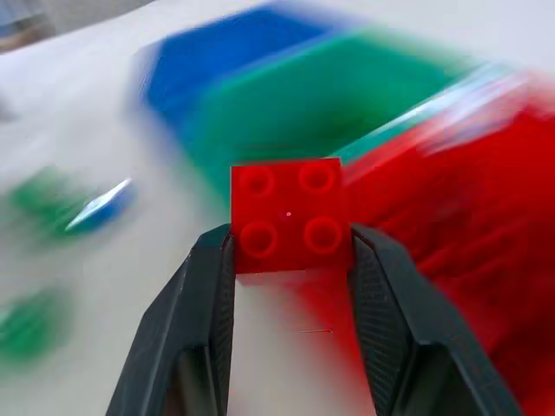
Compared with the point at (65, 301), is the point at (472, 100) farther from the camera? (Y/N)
N.
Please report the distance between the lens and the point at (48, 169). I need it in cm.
31.7
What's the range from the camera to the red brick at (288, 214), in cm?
9.1
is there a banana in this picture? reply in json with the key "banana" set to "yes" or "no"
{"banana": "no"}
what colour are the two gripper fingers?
the gripper fingers are dark grey, nearly black.
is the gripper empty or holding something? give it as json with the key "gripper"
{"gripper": "holding something"}
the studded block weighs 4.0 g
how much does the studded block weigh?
4.0 g
